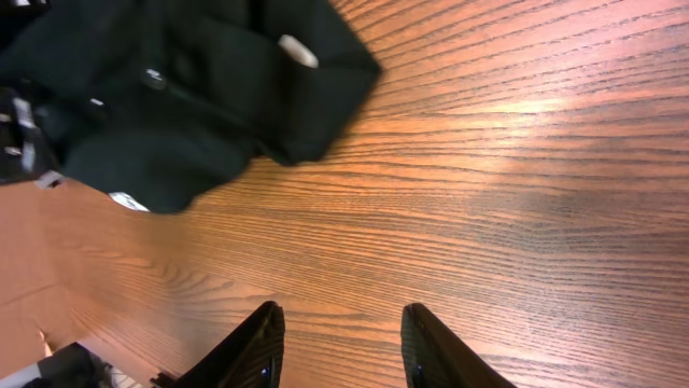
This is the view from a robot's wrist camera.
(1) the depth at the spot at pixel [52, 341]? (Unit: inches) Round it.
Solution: 31 in.
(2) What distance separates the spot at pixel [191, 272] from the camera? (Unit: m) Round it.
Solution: 0.45 m.
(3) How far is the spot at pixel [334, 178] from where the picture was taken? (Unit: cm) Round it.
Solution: 29 cm.
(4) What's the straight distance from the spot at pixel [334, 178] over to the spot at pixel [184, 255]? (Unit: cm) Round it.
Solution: 27 cm.
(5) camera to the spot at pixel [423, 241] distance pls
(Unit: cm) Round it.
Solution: 26 cm.
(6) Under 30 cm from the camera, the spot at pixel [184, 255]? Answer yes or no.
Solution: No.
